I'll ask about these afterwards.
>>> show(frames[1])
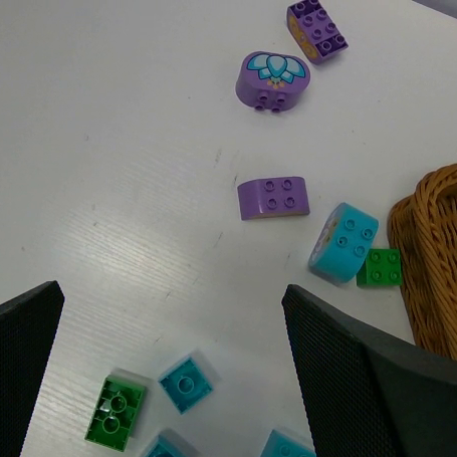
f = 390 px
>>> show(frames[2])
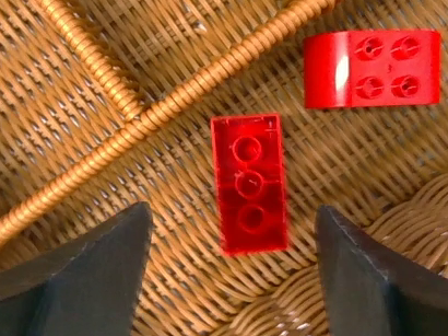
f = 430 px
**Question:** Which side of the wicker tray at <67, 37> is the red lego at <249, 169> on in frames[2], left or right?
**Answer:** right

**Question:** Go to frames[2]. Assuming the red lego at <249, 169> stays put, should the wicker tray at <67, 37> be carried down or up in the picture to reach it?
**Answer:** down

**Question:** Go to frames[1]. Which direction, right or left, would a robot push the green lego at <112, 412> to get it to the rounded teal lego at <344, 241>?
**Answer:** right

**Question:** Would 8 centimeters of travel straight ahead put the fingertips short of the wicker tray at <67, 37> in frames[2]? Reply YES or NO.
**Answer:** NO

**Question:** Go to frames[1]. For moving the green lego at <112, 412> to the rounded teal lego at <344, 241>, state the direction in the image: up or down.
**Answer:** up

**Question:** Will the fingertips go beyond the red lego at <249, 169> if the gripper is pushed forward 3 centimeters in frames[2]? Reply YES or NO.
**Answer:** NO

